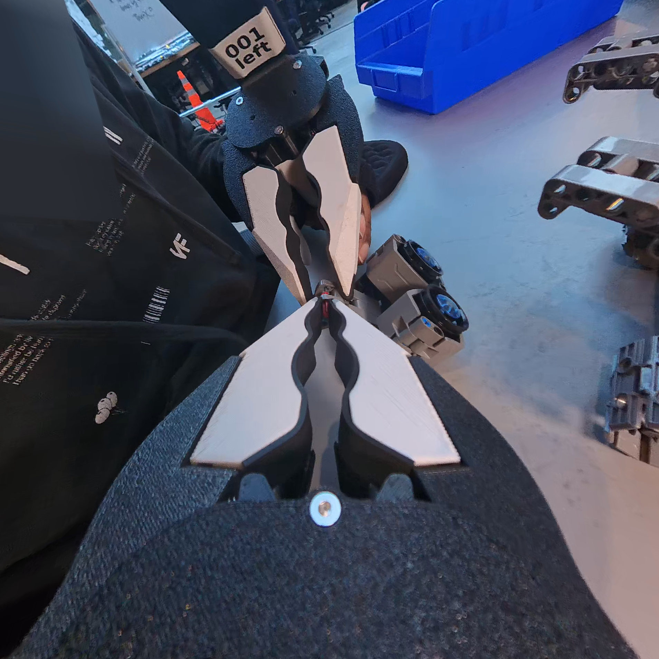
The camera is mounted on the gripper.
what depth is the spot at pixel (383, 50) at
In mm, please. 453 millimeters.
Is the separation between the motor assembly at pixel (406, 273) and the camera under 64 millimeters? No.
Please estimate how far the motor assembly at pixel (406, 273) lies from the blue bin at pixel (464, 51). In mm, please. 361 millimeters.
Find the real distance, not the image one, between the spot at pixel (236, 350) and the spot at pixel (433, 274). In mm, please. 151 millimeters.
